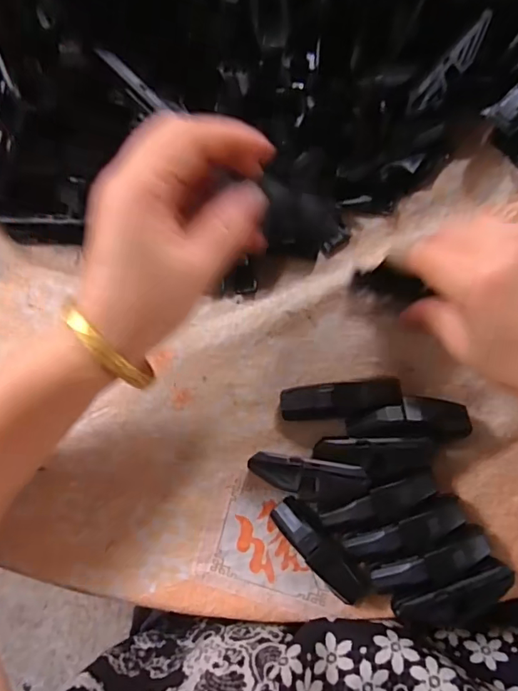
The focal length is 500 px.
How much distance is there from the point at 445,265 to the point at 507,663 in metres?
0.251

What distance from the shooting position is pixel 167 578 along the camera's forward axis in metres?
0.305

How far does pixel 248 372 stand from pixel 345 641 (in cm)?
17.2

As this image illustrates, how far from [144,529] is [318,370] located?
152mm

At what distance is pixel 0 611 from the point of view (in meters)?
1.044

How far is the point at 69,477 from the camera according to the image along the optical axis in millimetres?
322

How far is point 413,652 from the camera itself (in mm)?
261

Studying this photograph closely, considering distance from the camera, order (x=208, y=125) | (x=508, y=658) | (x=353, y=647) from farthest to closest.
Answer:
(x=508, y=658) → (x=353, y=647) → (x=208, y=125)

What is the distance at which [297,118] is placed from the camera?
0.314 metres

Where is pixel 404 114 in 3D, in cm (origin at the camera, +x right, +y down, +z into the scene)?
(8.8, -13.5, 31.6)

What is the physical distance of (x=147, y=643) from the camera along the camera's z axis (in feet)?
0.973

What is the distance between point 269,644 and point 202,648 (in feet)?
0.136

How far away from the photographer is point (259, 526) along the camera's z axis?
12.15 inches

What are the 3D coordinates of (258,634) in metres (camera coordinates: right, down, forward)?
(0.000, 0.180, 0.289)

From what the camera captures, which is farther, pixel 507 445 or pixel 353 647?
pixel 507 445

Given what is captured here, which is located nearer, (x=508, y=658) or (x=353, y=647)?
(x=353, y=647)

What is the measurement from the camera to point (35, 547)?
0.313 metres

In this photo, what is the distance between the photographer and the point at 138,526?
0.311 m

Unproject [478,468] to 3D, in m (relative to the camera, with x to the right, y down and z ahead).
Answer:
(0.139, 0.080, 0.305)

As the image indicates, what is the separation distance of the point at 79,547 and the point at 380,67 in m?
0.346

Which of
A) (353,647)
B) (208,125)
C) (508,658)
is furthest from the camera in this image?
(508,658)

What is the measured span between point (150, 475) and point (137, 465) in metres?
0.010

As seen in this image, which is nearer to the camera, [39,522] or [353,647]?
[353,647]
